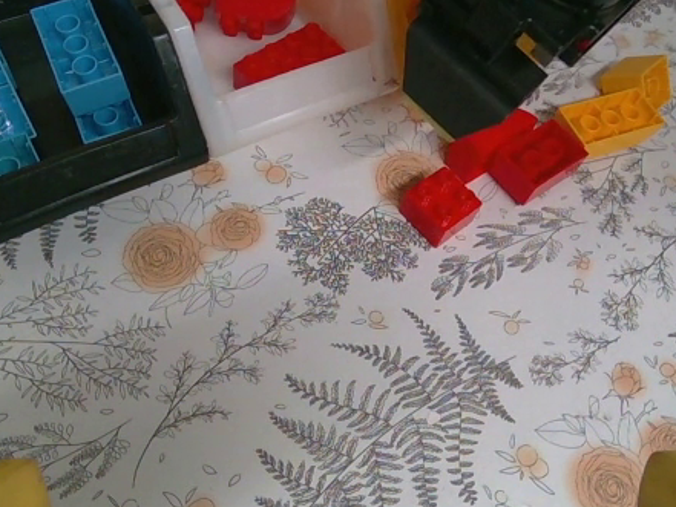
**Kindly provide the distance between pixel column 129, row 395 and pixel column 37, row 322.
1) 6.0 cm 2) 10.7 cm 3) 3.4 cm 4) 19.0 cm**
1) 6.0 cm

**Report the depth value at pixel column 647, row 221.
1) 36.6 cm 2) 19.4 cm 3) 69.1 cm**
1) 36.6 cm

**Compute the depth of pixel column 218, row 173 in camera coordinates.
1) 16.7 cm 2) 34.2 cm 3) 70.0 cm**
2) 34.2 cm

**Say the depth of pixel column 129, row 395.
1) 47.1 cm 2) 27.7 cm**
2) 27.7 cm

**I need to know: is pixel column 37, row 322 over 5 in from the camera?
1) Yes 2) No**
1) Yes

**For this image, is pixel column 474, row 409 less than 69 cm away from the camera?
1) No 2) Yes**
2) Yes

